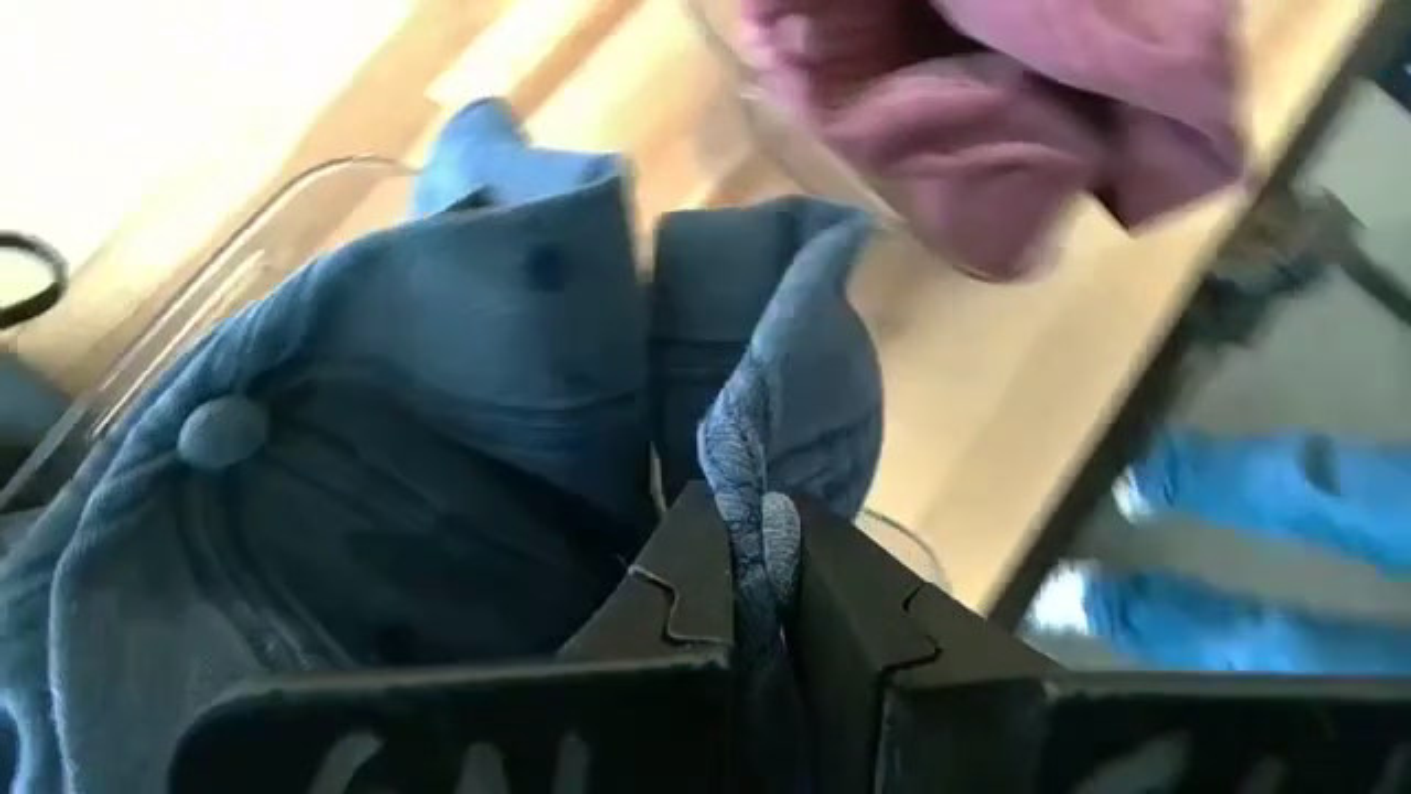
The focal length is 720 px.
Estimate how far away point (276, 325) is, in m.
0.14
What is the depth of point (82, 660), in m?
0.12
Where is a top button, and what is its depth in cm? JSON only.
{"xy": [223, 437], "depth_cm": 14.0}
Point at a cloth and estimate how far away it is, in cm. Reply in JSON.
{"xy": [1006, 106], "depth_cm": 22.4}
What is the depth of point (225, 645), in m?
0.14
